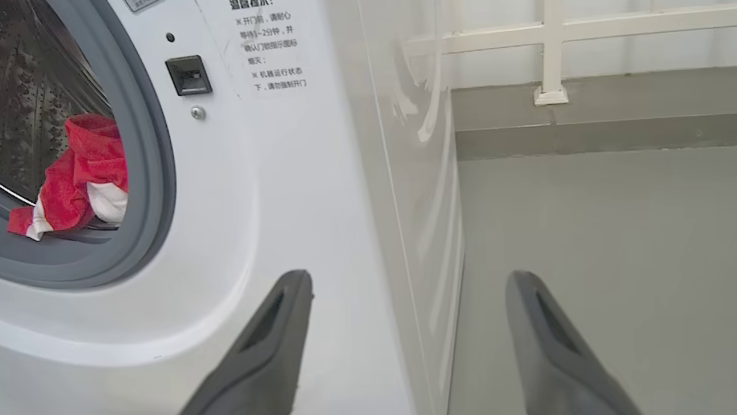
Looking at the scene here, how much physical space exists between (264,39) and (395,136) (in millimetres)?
130

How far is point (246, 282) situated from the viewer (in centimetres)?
35.7

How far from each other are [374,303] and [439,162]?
26.7cm

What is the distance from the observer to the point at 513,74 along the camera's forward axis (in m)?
1.264

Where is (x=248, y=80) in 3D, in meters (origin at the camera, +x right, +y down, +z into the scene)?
(-0.064, -0.067, 0.269)

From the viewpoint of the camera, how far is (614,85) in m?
1.205

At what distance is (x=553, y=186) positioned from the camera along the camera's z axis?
39.42 inches

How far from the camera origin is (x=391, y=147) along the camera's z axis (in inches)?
13.66

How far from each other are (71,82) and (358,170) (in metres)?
0.653

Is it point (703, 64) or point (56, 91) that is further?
point (703, 64)

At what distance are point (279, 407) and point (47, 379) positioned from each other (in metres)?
0.544

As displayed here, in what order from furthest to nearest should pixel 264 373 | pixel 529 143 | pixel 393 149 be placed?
1. pixel 529 143
2. pixel 393 149
3. pixel 264 373

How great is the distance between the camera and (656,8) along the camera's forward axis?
1.072 m

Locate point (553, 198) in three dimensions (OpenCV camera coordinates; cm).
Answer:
(37.2, -1.7, 96.8)

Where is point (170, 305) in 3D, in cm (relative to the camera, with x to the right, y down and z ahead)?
(-17.1, 8.5, 42.3)

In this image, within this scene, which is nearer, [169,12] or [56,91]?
[169,12]

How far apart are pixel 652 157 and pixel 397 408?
89.8cm

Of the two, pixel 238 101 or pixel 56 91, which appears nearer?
pixel 238 101

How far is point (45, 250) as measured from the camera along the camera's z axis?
1.522 feet

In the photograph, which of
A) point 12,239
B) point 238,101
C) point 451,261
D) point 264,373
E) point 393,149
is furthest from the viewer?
point 451,261

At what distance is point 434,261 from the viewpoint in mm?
524

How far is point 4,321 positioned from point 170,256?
0.241 meters

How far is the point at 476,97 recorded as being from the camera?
1.305 m
